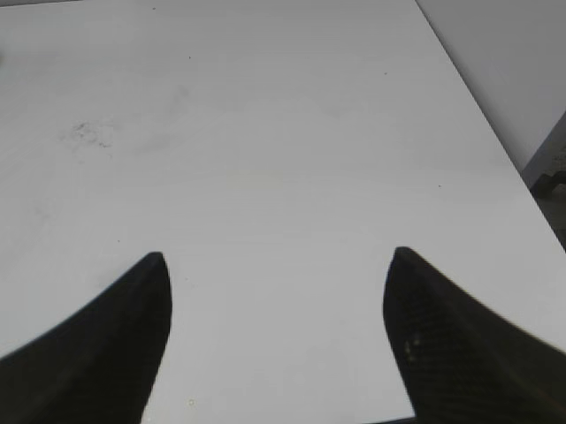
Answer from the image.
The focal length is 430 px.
the spot at pixel (x=425, y=109) or the spot at pixel (x=27, y=261) nearer to camera spot at pixel (x=27, y=261)
Distance from camera to the spot at pixel (x=542, y=62) minus distance to the spot at pixel (x=135, y=293): what is it, in inches? Just the number. 13.6
How much distance separates the camera from the spot at pixel (x=33, y=98), in inches? Just the number. 19.1
Calculate the distance from the spot at pixel (x=420, y=227) to the spot at pixel (x=425, y=109). Report lengths in inches. Just the number. 6.2
